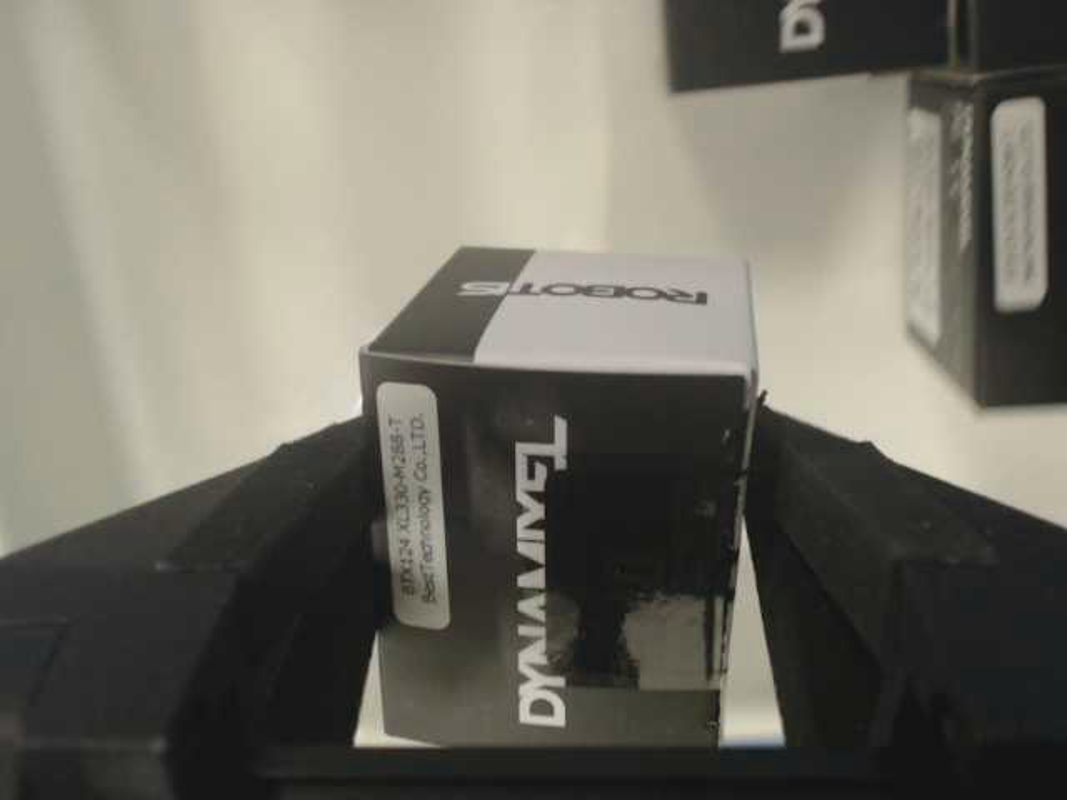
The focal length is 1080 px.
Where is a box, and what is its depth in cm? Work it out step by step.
Pixel: (561, 399)
Opposite edges: (384, 495), (740, 500)
Apparent span = √((740 − 384)² + (500 − 495)²) = 356 px
True span ≈ 4.3 cm
Depth = focal length × true span / apparent span = 1080 × 4.3 / 356 = 13.0 cm
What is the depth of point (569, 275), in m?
0.154
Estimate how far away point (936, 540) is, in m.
0.094
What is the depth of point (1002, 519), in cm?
10.0
